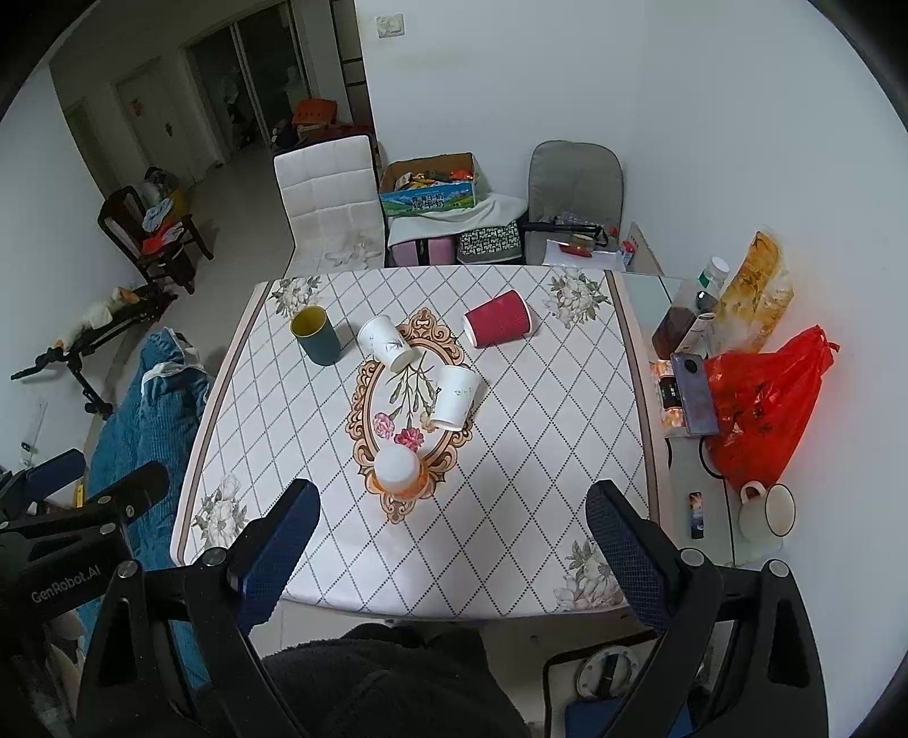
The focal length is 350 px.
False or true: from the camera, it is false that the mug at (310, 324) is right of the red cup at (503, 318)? True.
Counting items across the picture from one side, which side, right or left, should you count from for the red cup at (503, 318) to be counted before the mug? Right.
